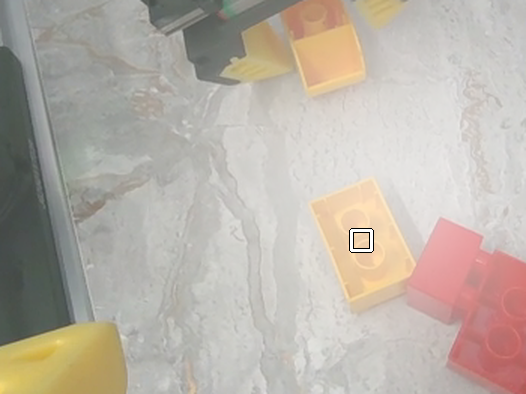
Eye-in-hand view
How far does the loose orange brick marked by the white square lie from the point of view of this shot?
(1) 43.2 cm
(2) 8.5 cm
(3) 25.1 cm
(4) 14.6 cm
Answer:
3
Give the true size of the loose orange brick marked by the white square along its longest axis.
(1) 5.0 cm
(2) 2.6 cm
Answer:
1
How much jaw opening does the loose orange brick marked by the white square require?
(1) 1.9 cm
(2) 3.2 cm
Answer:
2
